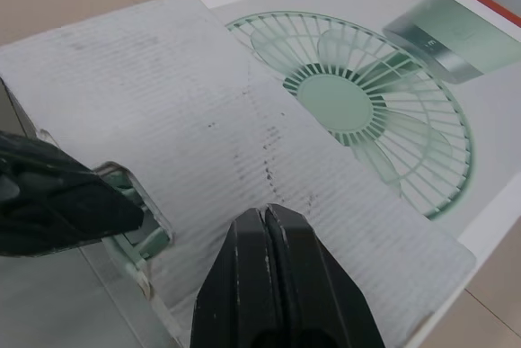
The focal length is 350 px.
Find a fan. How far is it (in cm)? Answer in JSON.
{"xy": [374, 95], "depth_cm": 13.8}
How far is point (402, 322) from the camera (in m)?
0.09
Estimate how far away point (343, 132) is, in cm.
12.5
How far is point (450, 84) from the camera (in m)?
0.15
